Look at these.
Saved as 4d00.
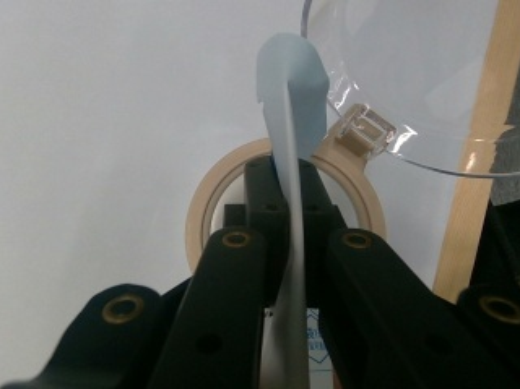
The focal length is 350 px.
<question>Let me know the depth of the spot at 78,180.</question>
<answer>0.23 m</answer>
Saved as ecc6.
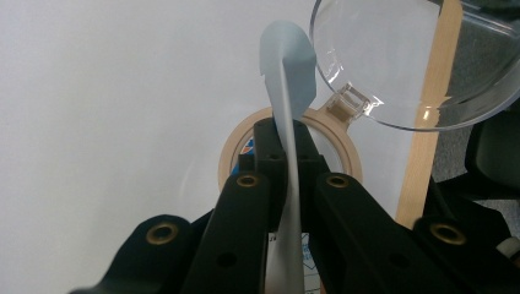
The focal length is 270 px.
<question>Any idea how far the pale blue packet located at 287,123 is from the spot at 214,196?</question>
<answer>0.15 m</answer>
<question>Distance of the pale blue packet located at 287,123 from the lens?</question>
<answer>0.10 m</answer>
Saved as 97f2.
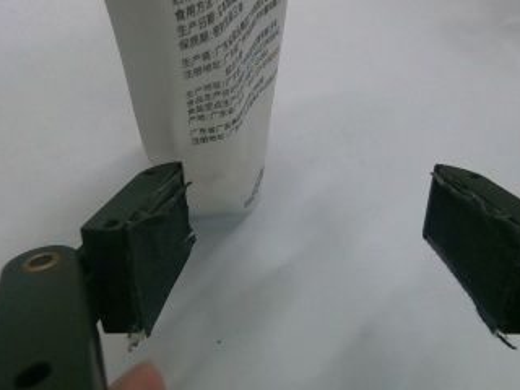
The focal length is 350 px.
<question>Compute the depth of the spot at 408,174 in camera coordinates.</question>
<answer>0.17 m</answer>
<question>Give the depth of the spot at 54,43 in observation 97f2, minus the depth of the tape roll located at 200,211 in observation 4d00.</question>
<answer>0.06 m</answer>
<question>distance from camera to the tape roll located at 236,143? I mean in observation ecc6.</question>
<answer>0.14 m</answer>
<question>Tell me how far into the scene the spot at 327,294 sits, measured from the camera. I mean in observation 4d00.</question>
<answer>0.08 m</answer>
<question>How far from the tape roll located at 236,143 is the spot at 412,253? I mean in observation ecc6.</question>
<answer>0.10 m</answer>
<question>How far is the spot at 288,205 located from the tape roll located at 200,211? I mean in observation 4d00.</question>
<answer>0.06 m</answer>
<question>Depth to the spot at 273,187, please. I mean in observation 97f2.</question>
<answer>0.16 m</answer>
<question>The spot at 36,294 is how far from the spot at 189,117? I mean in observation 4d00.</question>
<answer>0.15 m</answer>
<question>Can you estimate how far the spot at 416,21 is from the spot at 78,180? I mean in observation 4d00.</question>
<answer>0.26 m</answer>
